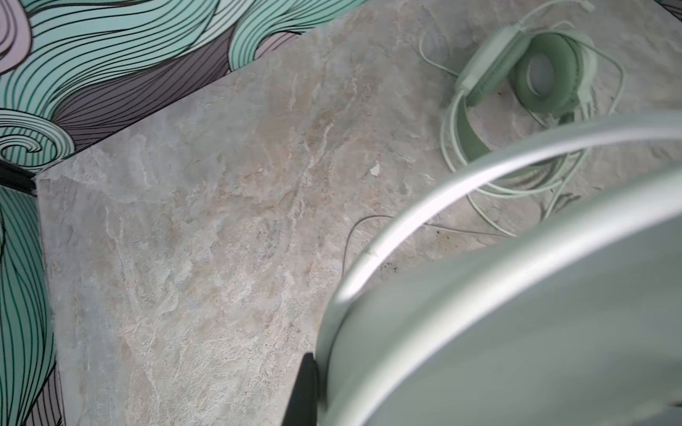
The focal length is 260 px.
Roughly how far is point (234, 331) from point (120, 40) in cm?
46.3

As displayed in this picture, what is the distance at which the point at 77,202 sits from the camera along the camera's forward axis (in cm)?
44.2

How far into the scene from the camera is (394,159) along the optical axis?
43.7 centimetres

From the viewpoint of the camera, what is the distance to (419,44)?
0.502 metres

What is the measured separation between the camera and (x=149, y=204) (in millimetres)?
435

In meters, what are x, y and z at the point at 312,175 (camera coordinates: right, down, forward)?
(-0.050, -0.058, 0.436)

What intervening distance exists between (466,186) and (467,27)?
22.46 inches

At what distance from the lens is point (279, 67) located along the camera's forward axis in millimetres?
504

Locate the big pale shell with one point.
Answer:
[522, 319]

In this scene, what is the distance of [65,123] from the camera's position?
0.447 m

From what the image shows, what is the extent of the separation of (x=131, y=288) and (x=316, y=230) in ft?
1.001

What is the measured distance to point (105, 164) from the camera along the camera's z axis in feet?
1.516

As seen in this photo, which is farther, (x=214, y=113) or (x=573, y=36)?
(x=214, y=113)

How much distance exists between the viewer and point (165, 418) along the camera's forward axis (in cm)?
34.2

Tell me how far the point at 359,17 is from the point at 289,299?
51.4cm

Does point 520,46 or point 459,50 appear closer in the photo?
point 520,46

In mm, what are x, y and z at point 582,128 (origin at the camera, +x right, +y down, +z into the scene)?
(57, -19, 68)

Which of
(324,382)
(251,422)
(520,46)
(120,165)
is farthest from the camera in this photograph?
(120,165)
